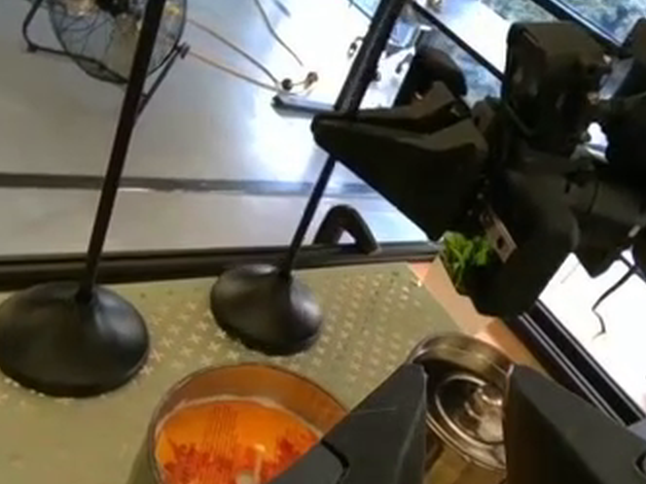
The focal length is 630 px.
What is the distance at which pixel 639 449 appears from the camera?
6.7 centimetres

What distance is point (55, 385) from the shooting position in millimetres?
289

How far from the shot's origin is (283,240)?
7.303ft

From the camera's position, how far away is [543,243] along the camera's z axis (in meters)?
0.27

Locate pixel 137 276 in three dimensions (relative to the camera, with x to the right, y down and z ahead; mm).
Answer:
(-156, 31, 560)

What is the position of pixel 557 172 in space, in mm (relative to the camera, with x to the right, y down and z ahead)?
(125, -38, 326)

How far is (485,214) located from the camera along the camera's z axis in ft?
1.00

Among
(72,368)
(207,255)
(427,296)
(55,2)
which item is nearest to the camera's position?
(72,368)

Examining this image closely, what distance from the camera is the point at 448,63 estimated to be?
0.37 meters

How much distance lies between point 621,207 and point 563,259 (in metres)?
0.11

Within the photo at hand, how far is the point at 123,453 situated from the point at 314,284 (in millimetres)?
183

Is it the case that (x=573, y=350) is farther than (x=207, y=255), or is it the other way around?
(x=573, y=350)

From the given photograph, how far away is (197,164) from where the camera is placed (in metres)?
2.39

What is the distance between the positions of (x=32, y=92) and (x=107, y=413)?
2.31 m

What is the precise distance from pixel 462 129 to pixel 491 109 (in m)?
0.03

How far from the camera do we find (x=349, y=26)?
4.10 m

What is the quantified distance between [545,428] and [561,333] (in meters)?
0.74

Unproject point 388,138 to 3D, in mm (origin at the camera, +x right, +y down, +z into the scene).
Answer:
(32, -49, 306)

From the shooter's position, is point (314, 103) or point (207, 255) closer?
point (207, 255)

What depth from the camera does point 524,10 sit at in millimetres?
3803

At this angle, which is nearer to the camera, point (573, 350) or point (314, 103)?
point (573, 350)

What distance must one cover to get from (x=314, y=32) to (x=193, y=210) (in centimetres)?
226.6

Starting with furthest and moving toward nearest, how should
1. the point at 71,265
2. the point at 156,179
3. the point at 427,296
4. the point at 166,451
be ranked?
1. the point at 156,179
2. the point at 71,265
3. the point at 427,296
4. the point at 166,451
